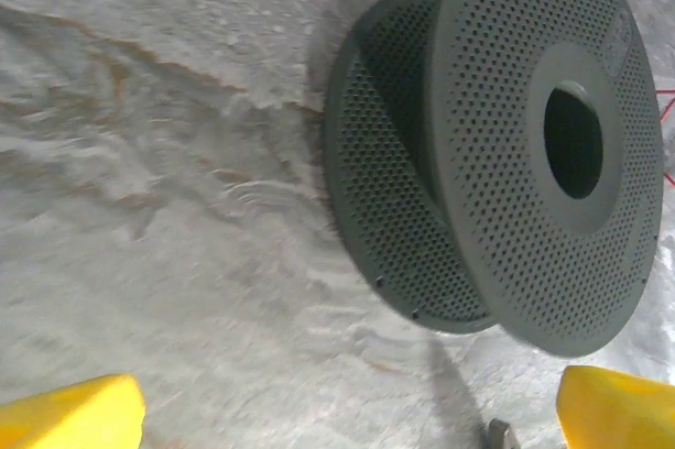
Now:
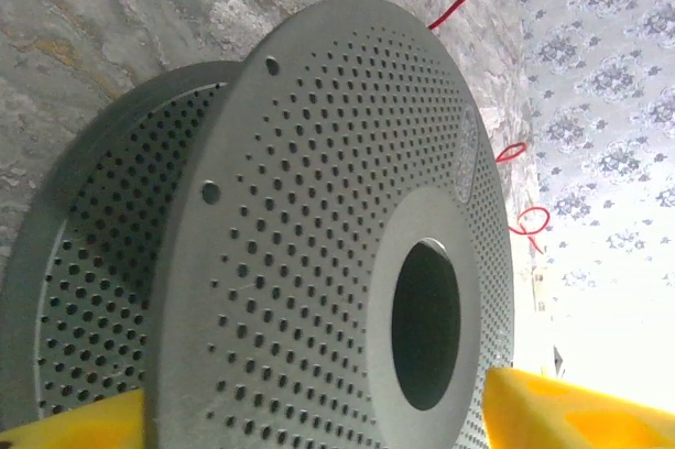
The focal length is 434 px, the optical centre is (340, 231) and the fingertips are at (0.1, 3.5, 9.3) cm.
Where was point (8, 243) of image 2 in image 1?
[335, 53]
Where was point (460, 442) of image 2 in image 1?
[607, 226]
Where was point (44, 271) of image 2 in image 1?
[347, 73]
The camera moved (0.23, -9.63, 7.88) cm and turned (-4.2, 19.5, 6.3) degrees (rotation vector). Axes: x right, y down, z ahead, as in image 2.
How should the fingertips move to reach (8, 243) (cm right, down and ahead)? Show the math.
Same point in image 1: (335, 53)
Lens distortion: small
Corrected for the turn = (335, 53) rotated by (4.2, -19.5, -6.3) degrees = (153, 10)
Parallax in y = 10 - 243 = -233 px
Pixels from centre = 10 - 231 = -221 px
Depth = (focal length · move down - pixels from centre · move ahead) / parallax = (434 · (-9.63) - (-221) · 7.88) / (-233) = (-4179.42 - (-1741.48)) / (-233) = -2437.94 / (-233) = 10.5 cm
Right of the camera ≈ -8.2 cm
Down from the camera ≈ 0.3 cm
From the fingertips = (right, down, depth) - fingertips = (-8.2, 0.3, 10.5) - (0.1, 3.5, 9.3) = (-8.3, -3.2, 1.2) cm
Would the fingertips close on that exact spot? no
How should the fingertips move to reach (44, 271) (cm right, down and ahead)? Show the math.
Same point in image 1: (347, 73)
Lens distortion: small
Corrected for the turn = (347, 73) rotated by (4.2, -19.5, -6.3) degrees = (171, 33)
Parallax in y = 33 - 271 = -238 px
Pixels from centre = 33 - 231 = -198 px
Depth = (focal length · move down - pixels from centre · move ahead) / parallax = (434 · (-9.63) - (-198) · 7.88) / (-238) = (-4179.42 - (-1560.24)) / (-238) = -2619.18 / (-238) = 11.0 cm
Right of the camera = (x - centre x) · depth / focal length = (44 - 340) · 11.0 / 434 = -7.5 cm
Down from the camera = (y - centre y) · depth / focal length = (271 - 231) · 11.0 / 434 = 1.0 cm
From the fingertips = (right, down, depth) - fingertips = (-7.5, 1.0, 11.0) - (0.1, 3.5, 9.3) = (-7.6, -2.5, 1.7) cm
Would the fingertips close on that exact spot? no
